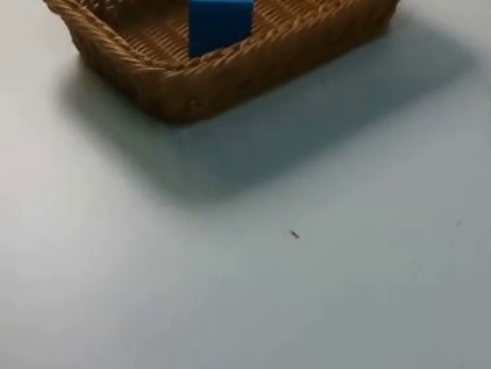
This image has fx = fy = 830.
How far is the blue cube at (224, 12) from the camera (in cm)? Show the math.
Real span ≈ 4.8 cm
Edge pixels: (189, 12), (252, 12)
Apparent span = 252 - 189 = 63 px
Depth = focal length · real span / apparent span = 830 · 4.8 / 63 = 63.2 cm
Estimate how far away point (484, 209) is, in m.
0.58
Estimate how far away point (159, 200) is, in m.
0.58
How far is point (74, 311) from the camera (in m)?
0.51
